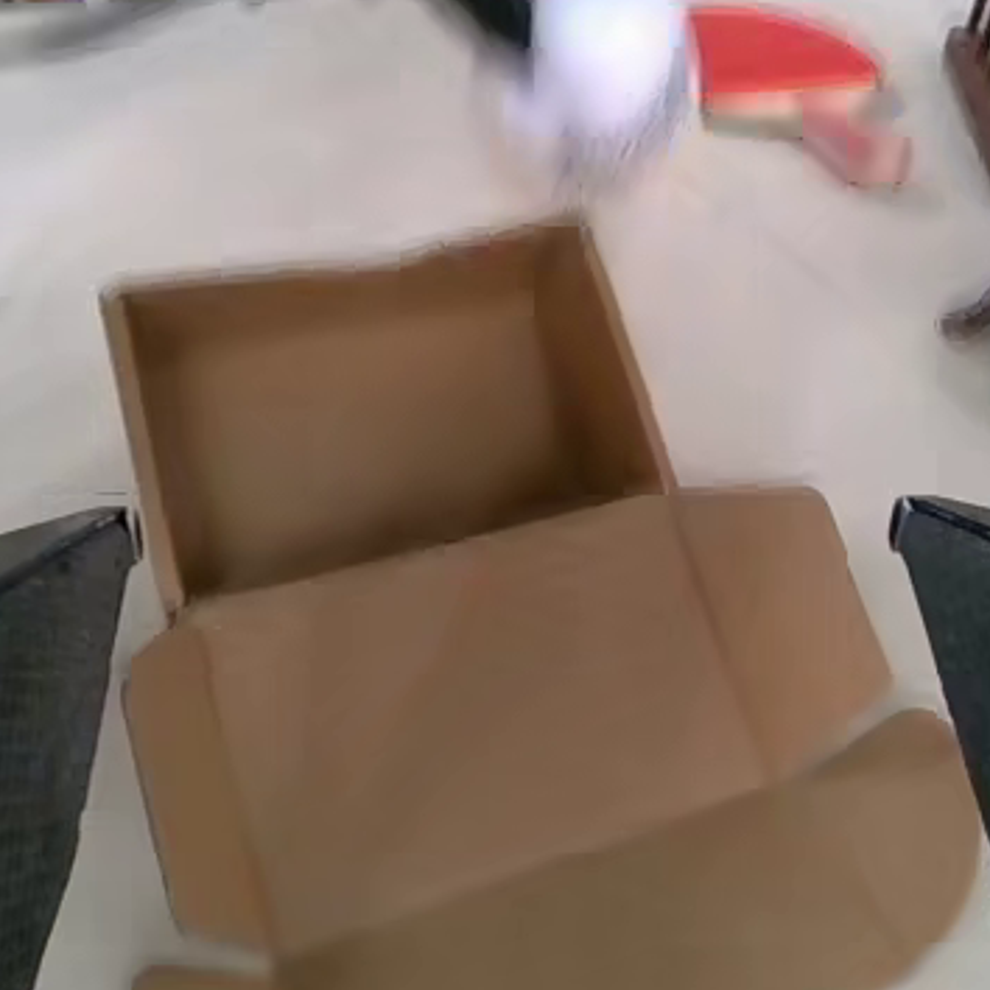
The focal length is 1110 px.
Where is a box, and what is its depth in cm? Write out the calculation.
Location: (462, 661)
Edge pixels: (127, 686), (882, 656)
Size in pixels = √((882 - 127)² + (686 - 656)²) = 756 px
Real size ≈ 19.9 cm
Distance from the camera = focal length × real size / size in pixels = 1110 × 19.9 / 756 = 29.2 cm
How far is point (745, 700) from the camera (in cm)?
29.4
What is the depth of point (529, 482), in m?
0.364
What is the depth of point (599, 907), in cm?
26.3
